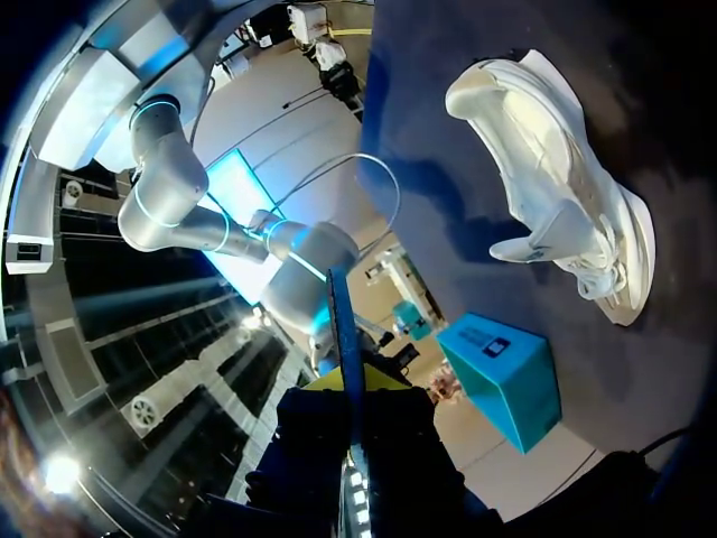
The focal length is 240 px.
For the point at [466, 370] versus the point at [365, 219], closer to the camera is the point at [466, 370].
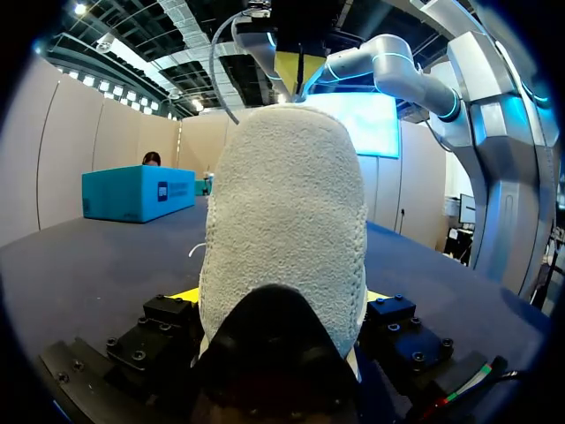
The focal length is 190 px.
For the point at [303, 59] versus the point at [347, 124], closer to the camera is the point at [303, 59].
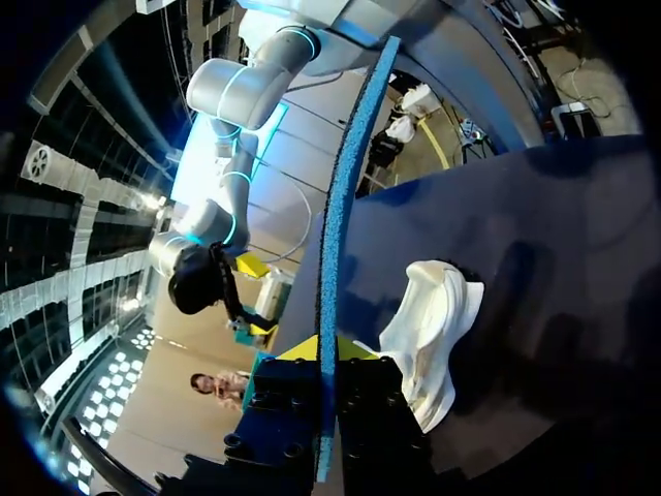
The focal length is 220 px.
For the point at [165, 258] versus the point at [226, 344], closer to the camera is the point at [165, 258].
